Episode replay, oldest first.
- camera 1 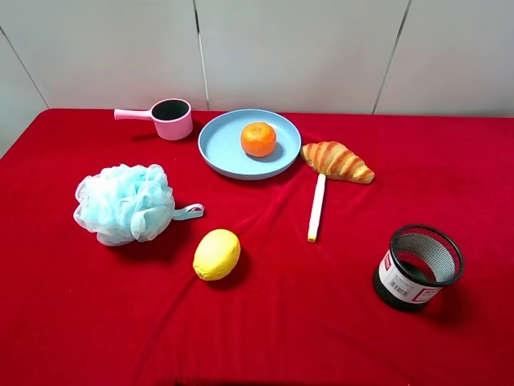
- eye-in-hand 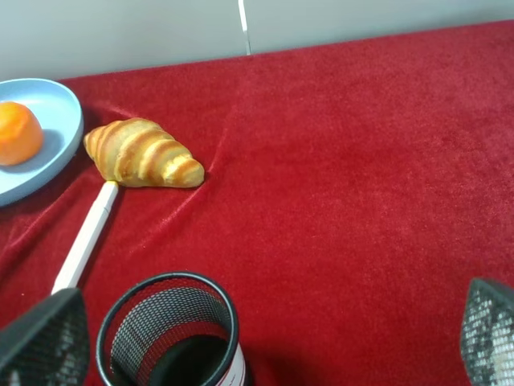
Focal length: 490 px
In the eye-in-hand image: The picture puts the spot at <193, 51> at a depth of 68.5 cm.
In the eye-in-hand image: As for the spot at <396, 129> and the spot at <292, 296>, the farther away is the spot at <396, 129>.
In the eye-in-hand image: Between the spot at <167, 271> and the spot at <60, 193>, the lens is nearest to the spot at <167, 271>.
